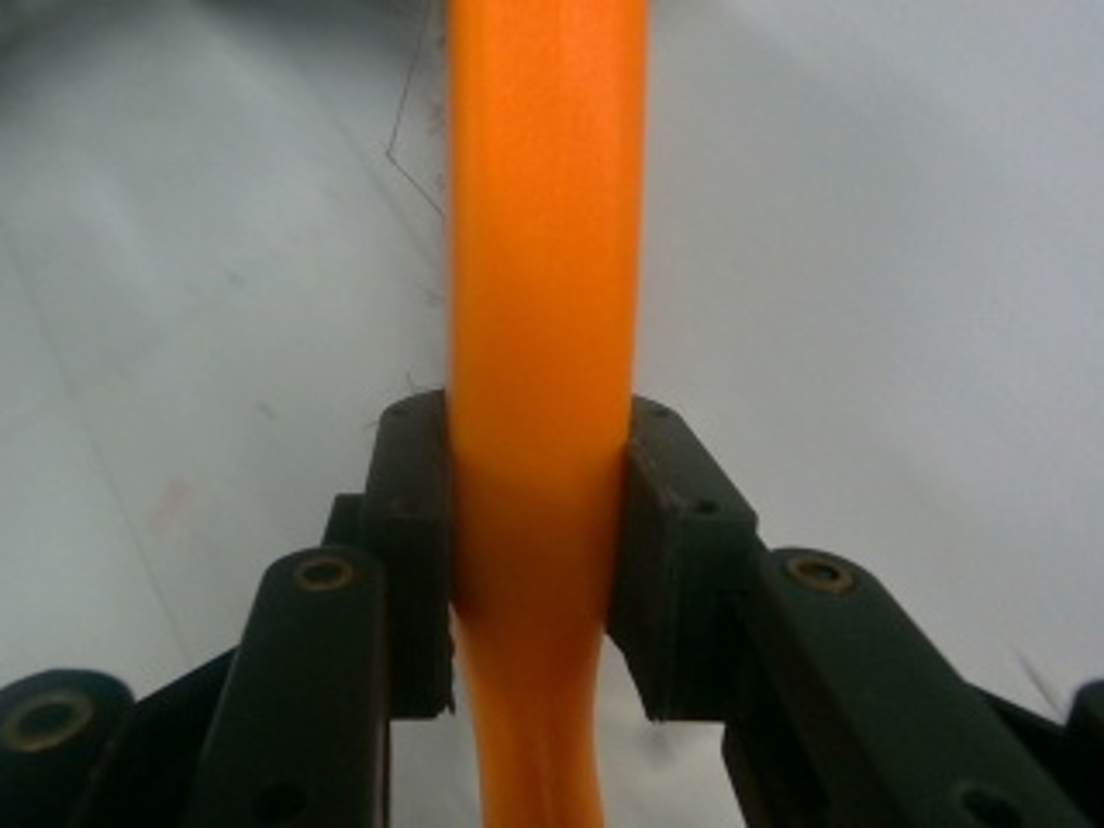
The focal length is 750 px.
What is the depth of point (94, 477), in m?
0.179
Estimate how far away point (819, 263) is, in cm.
15.7
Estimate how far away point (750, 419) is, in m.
0.153
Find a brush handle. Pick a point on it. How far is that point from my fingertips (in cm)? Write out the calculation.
Where the fingertips would meet: at (516, 457), depth ≈ 11.2 cm
Brush handle: at (543, 260), depth ≈ 8.4 cm
Ahead = object depth − fingertip depth = 8.4 − 11.2 = -2.8 cm
Right of the fingertips ≈ 0.1 cm
Down from the fingertips ≈ -2.4 cm
Straight-line distance = √(ahead² + right² + down²) = √((-2.8)² + 0.1² + (-2.4)²) = 3.7 cm
